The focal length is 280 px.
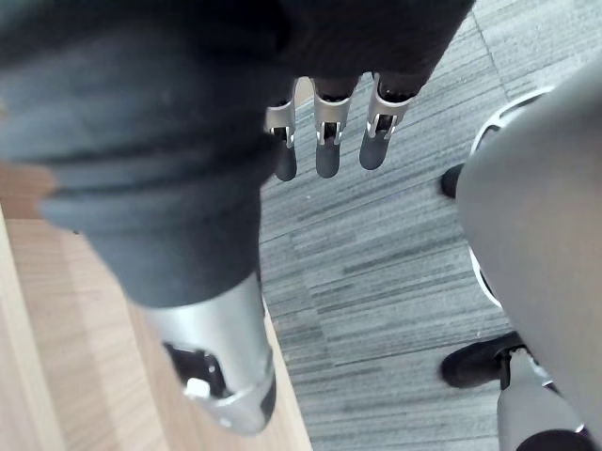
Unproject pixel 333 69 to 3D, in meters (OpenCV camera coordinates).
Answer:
(0.009, -0.038, 0.065)

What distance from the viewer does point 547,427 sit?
25.2 centimetres

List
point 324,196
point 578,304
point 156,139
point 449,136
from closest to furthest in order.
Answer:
point 156,139 → point 578,304 → point 449,136 → point 324,196

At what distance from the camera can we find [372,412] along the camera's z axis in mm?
606

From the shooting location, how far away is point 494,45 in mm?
496

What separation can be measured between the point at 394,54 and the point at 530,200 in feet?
0.452

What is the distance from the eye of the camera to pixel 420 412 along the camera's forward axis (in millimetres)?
571

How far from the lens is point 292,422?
634mm

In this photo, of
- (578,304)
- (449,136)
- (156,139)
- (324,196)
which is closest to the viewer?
(156,139)

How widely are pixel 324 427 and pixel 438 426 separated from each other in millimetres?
241

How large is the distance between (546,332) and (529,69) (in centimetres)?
53.4

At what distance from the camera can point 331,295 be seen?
63.1 cm

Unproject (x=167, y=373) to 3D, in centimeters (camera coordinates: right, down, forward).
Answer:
(-30.8, 33.6, 69.9)

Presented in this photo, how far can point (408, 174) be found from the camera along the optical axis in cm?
55.9

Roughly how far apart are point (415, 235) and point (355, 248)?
0.398ft

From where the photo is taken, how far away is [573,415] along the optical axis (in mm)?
251

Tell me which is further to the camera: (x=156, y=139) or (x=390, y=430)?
(x=390, y=430)

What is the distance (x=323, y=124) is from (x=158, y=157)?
13.1 cm

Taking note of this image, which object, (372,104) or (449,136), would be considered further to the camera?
(449,136)

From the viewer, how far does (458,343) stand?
0.543m

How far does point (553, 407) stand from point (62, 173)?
413 millimetres

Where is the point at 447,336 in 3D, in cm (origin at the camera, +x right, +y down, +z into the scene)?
(29.7, 19.4, 54.9)

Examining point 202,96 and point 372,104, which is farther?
point 372,104
